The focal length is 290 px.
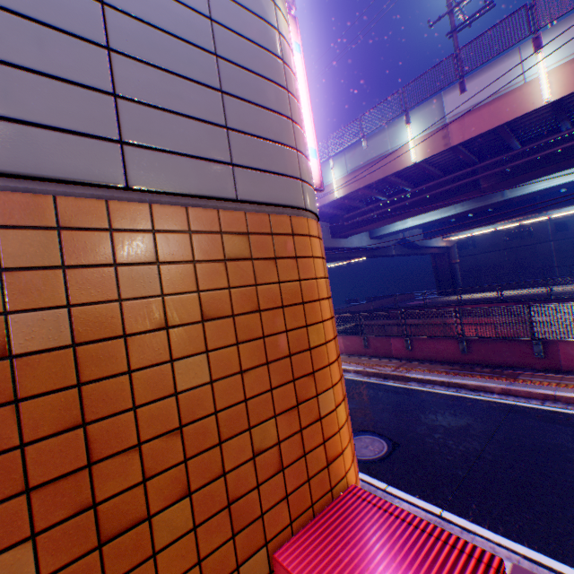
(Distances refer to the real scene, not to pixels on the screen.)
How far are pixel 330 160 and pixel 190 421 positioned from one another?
1896 centimetres

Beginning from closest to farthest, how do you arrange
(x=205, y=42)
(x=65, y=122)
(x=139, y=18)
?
(x=65, y=122)
(x=139, y=18)
(x=205, y=42)

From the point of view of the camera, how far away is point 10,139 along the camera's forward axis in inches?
52.9

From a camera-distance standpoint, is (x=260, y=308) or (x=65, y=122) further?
(x=260, y=308)

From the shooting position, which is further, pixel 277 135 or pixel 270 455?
pixel 277 135

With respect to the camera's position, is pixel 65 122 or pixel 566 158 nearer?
pixel 65 122

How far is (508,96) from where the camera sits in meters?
11.4

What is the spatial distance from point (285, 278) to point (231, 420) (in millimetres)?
1100

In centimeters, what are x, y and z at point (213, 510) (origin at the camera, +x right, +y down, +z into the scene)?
(-44, 136, 175)

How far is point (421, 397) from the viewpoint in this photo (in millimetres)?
9438

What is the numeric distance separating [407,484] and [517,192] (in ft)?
66.7

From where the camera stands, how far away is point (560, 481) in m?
5.13

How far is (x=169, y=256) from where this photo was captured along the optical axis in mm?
1754

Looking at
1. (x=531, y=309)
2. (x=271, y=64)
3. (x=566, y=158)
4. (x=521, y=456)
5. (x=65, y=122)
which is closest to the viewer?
(x=65, y=122)

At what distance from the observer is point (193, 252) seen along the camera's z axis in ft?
6.07

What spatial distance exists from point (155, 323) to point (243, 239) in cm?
84

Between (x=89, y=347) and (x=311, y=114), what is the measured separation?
219 inches

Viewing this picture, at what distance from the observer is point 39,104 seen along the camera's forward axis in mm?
1430

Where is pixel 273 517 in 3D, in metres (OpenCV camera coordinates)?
(-0.09, 1.61, 2.01)

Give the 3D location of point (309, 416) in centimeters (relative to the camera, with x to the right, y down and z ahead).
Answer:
(19, 105, 232)

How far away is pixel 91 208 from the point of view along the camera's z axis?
4.99 feet

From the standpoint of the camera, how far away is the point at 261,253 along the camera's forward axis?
2.20m

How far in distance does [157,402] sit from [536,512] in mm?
6289
